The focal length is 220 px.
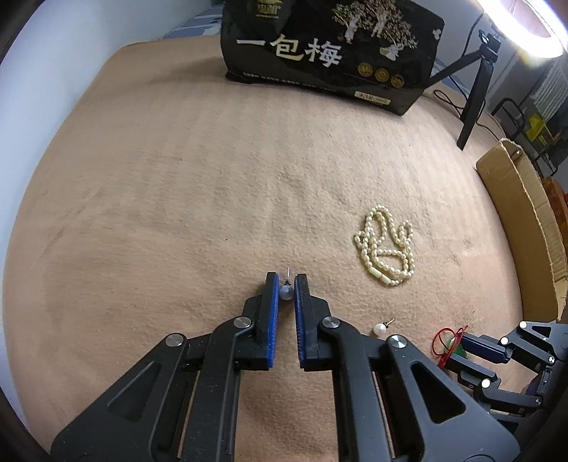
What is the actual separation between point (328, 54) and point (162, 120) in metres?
0.182

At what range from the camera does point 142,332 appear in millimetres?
102

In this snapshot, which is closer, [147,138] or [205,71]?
[147,138]

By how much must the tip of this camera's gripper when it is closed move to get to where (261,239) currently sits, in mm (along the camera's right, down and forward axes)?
(-14, -25, 7)

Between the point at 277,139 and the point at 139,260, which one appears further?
the point at 277,139

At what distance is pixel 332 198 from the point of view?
15.7cm

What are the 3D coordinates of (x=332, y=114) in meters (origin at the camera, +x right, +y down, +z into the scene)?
(0.048, -0.111, 0.200)

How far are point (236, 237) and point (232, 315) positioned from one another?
0.159 feet

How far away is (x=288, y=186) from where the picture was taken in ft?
0.515

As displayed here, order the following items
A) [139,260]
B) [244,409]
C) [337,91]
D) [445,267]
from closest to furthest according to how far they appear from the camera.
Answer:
1. [244,409]
2. [139,260]
3. [445,267]
4. [337,91]

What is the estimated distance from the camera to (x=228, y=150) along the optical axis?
6.44 inches

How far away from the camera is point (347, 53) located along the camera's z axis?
0.564 ft

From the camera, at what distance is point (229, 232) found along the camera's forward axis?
5.39 inches

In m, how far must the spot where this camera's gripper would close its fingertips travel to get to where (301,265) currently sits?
0.015

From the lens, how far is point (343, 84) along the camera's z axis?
0.201 m

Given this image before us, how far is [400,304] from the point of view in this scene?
13.1 centimetres

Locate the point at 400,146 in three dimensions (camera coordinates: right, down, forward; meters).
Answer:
(0.121, -0.081, 0.197)

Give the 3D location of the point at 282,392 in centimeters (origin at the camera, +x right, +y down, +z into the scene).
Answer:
(-0.2, 9.9, 10.1)

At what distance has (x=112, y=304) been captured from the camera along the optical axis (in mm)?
104

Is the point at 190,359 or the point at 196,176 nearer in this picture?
the point at 190,359

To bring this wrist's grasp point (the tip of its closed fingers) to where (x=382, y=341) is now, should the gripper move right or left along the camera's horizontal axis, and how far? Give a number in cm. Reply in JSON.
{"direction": "right", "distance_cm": 3.7}

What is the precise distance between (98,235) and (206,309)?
0.102 metres

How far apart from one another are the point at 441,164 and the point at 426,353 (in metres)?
0.200

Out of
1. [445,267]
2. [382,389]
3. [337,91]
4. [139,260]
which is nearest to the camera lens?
[382,389]

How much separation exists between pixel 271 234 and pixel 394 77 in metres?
0.217

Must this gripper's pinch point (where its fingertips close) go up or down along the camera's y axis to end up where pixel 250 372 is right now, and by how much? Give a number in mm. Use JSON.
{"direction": "down", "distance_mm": 51}

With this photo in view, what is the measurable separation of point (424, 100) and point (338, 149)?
25.2 centimetres
